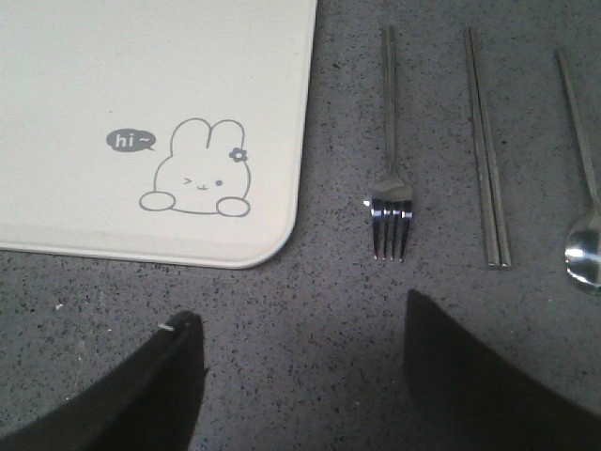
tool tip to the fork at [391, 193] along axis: 0.174 meters
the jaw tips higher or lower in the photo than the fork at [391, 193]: lower
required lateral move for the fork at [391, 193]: right
